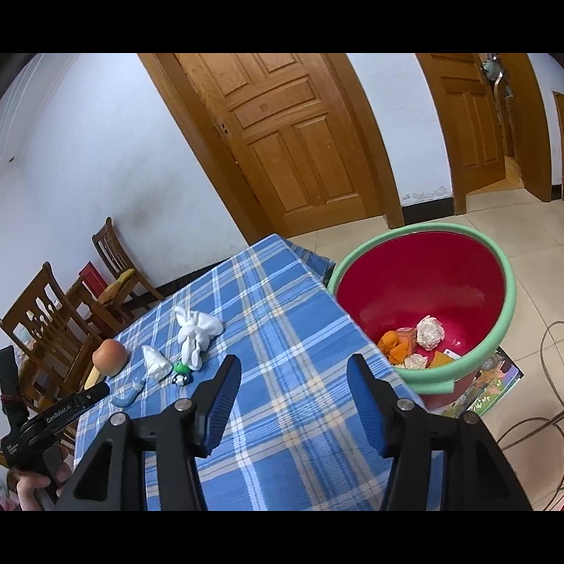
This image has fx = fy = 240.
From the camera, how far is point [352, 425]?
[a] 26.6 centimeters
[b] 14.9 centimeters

b

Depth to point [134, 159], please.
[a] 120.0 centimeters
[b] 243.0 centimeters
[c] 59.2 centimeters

a

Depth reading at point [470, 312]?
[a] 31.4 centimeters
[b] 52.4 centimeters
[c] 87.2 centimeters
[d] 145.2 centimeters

a

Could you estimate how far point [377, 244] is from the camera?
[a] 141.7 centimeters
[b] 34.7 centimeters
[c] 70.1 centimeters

b

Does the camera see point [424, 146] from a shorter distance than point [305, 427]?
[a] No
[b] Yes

a

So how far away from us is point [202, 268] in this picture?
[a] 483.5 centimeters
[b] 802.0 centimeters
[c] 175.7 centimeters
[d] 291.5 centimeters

c

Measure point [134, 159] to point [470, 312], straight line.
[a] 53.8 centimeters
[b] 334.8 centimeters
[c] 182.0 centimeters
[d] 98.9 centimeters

c

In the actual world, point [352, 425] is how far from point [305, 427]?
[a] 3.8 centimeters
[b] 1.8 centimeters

a

